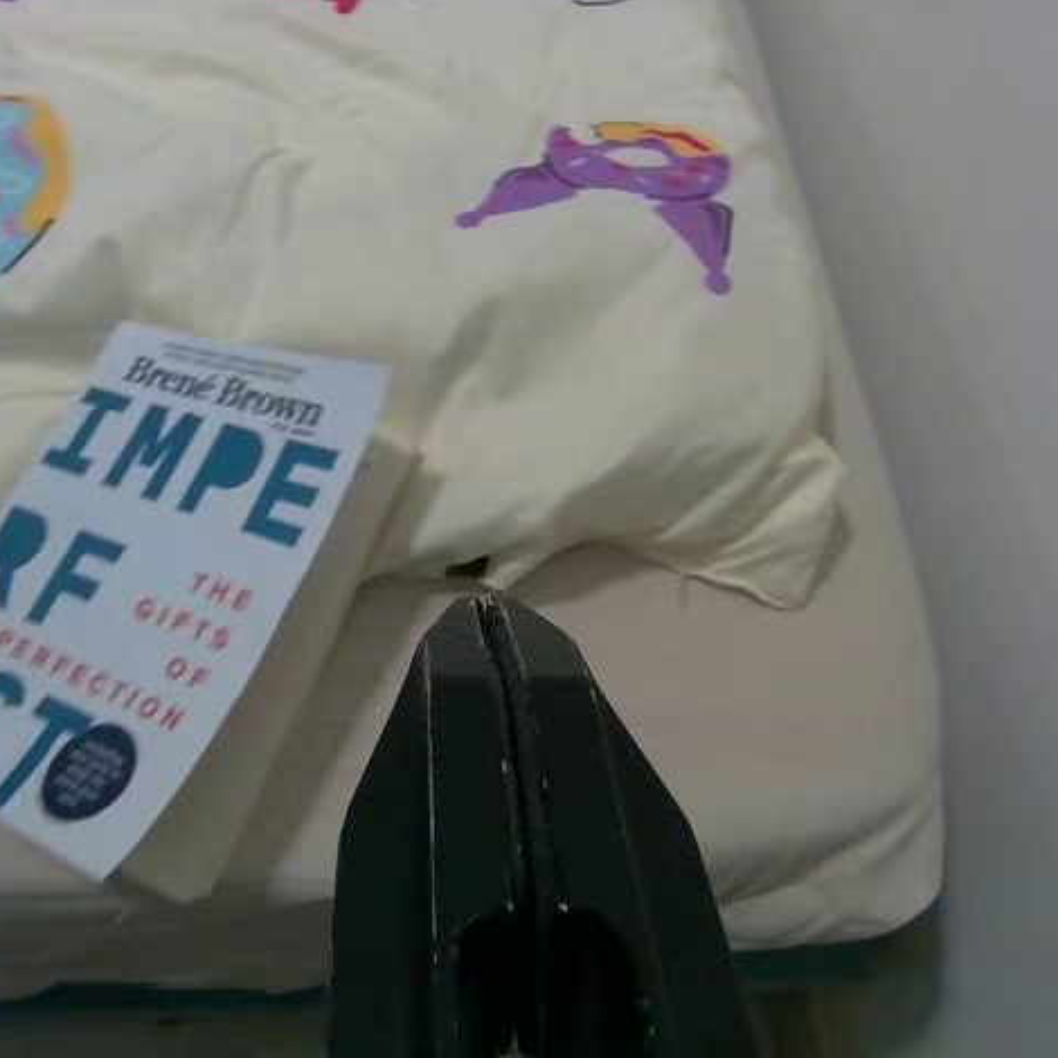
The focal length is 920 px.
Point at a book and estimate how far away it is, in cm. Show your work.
Location: (97, 640)
Edges: (23, 833), (309, 356)
Size in the image = sqrt((309 - 23)^2 + (833 - 356)^2) = 556 px
Actual size ≈ 19.5 cm
Distance = focal length * actual size / size in the image = 920 * 19.5 / 556 = 32.3 cm
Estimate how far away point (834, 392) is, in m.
0.446
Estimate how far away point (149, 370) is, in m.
0.375
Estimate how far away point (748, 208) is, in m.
0.417
